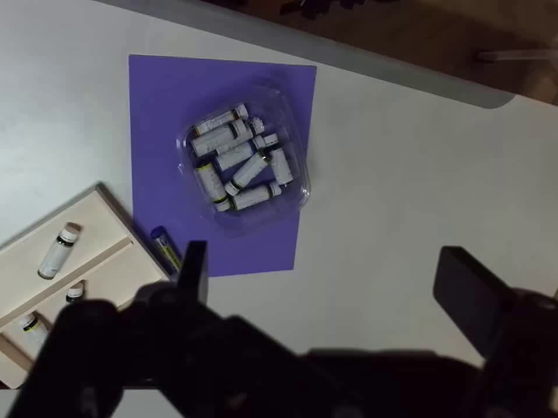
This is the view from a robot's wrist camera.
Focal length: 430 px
Looking at the spot at pixel (440, 57) and the spot at pixel (463, 143), the one further back is the spot at pixel (440, 57).
Looking at the spot at pixel (206, 334) and the spot at pixel (390, 203), the one further back is the spot at pixel (390, 203).
Looking at the spot at pixel (261, 296) and the spot at pixel (7, 174), the one further back is the spot at pixel (261, 296).
The spot at pixel (427, 187) sits 0.756 m from the camera.
